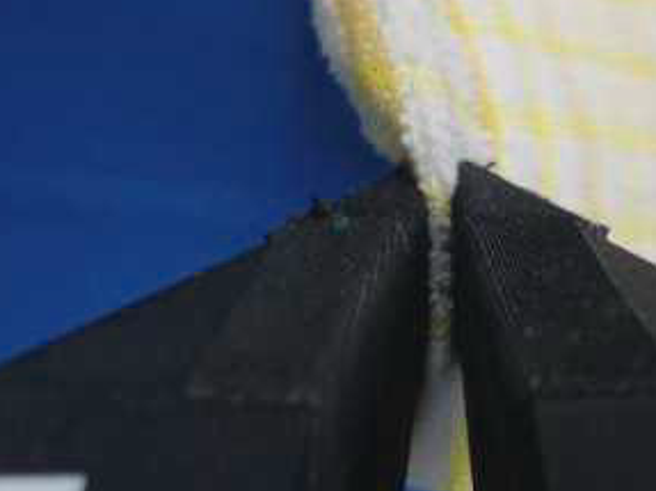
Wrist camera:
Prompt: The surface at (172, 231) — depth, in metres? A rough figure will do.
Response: Maybe 0.27 m.

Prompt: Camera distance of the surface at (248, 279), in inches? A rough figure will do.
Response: 4 in or so.

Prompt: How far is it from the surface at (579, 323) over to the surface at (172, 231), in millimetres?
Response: Roughly 181 mm.

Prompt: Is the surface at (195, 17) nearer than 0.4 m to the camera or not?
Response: yes

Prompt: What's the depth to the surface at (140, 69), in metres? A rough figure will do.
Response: Close to 0.27 m.

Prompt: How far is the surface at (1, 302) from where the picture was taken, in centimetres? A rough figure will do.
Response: Close to 27 cm.

